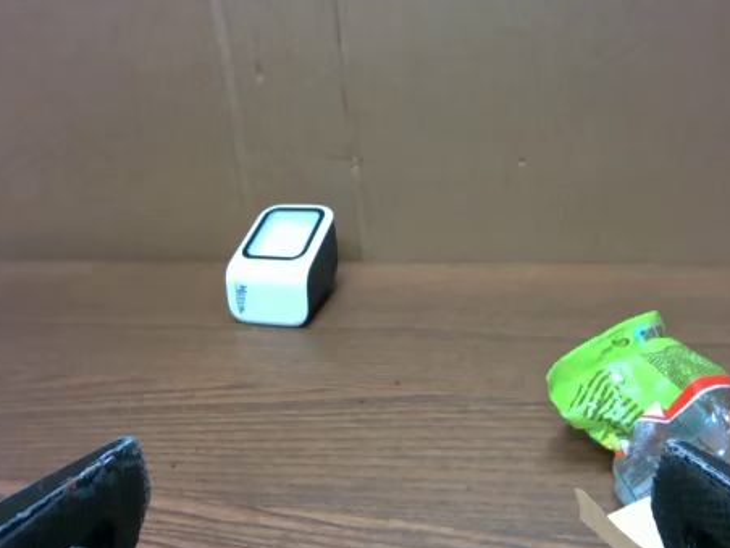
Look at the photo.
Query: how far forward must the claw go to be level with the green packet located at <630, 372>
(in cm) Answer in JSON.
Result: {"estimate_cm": 21.5}
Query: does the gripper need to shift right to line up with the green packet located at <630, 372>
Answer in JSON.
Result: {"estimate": true}
